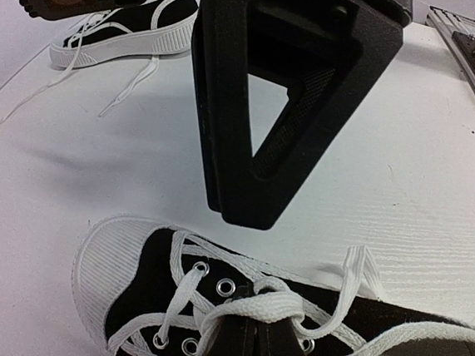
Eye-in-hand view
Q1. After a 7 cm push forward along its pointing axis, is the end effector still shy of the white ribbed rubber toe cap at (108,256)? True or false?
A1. False

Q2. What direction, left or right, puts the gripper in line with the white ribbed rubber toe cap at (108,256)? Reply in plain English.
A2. To reach the white ribbed rubber toe cap at (108,256), the hand has to go left.

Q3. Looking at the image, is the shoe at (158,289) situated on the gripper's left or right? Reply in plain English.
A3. Horizontally, the shoe at (158,289) is offset from the gripper to the left.

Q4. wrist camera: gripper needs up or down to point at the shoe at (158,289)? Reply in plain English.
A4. Aiming the end effector at the shoe at (158,289) requires, in the camera image, a move down.

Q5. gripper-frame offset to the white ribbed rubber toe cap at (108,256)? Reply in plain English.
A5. The TCP reaches the white ribbed rubber toe cap at (108,256) after a tool-frame translation of 8.1 cm left, 2.0 cm down and 3.1 cm forward.

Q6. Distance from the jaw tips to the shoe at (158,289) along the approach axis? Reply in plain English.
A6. Along where the gripper points, the separation between its tips and the shoe at (158,289) is 1.7 cm.

